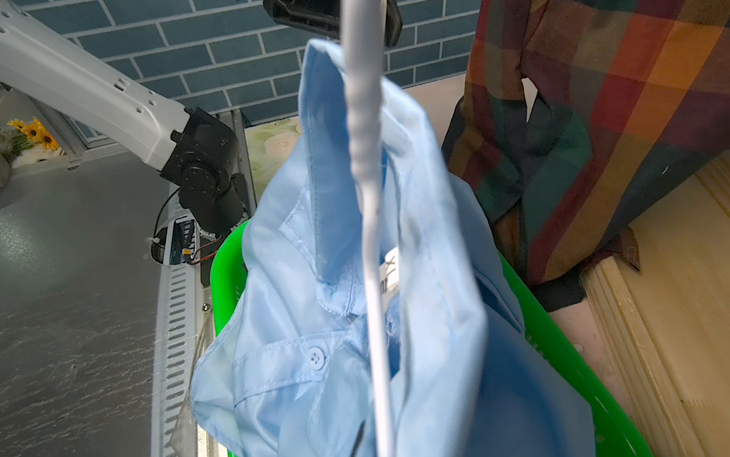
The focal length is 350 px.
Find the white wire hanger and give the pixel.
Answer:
(374, 233)

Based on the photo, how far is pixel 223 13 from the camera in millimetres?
613

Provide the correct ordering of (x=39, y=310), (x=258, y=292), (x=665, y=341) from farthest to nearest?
(x=39, y=310), (x=665, y=341), (x=258, y=292)

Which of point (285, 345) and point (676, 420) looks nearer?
point (285, 345)

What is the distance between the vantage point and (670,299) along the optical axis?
0.39 metres

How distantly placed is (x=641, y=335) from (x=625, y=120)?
0.621 feet

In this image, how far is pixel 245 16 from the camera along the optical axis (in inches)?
24.66

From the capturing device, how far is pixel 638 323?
1.079ft

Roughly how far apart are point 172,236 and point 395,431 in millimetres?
523

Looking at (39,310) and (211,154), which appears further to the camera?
(39,310)

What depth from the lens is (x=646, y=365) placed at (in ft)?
1.01

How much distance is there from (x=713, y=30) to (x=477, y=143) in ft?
0.76

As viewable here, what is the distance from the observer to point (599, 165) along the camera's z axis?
33.5cm

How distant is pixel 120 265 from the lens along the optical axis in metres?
0.49

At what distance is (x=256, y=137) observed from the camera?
2.193 ft

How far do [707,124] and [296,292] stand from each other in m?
0.36

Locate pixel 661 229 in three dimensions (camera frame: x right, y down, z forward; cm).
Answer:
(39.5, 0.1, 45.3)

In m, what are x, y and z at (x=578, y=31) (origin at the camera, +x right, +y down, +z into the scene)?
(0.203, -0.174, 0.327)
